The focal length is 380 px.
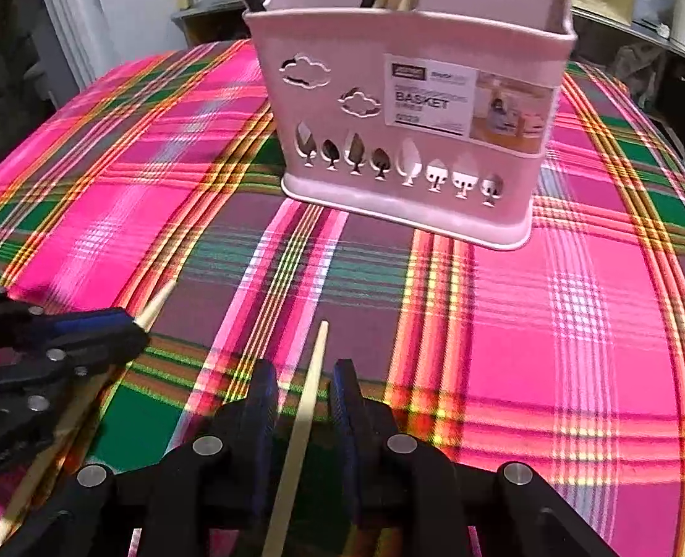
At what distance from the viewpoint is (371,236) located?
0.192 m

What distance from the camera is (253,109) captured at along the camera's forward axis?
30.0cm

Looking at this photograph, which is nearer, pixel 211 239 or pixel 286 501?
pixel 286 501

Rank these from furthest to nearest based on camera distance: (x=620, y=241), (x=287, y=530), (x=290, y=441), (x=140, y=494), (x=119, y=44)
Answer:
(x=119, y=44) → (x=620, y=241) → (x=290, y=441) → (x=287, y=530) → (x=140, y=494)

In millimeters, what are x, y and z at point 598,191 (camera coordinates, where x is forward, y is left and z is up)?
(207, -172, 57)

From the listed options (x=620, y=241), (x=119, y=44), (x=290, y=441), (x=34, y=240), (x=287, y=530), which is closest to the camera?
(x=287, y=530)

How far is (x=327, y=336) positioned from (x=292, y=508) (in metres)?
0.071

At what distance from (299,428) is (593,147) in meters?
0.289

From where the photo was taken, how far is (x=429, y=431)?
0.419 ft

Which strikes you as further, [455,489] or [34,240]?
[34,240]

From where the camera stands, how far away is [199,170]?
0.245m

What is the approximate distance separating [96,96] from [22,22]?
8.961 feet

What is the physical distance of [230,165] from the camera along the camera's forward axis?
245mm

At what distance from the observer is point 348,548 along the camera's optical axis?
10.3 centimetres

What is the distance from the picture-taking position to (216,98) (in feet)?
1.075

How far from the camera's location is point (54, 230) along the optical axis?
0.221m

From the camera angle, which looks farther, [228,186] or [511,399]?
[228,186]

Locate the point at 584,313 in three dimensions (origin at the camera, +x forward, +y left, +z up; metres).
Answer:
(0.153, -0.115, -0.016)

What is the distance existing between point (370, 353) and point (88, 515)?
0.384ft

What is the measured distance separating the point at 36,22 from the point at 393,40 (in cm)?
196.4

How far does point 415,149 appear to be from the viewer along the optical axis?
166 millimetres

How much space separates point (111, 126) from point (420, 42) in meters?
0.347

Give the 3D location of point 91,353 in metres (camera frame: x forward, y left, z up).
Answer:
(0.128, 0.101, -0.031)
